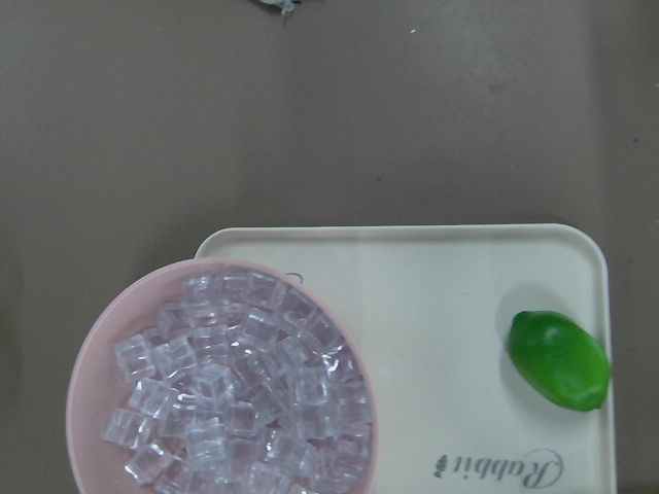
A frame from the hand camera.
Taking depth into account, pixel (386, 406) and pixel (162, 74) are 0.34 m apart.
Given pixel (614, 447) and pixel (135, 87), the farther one from the lens is pixel (135, 87).
The distance between the lens and pixel (345, 119) is 0.38 m.
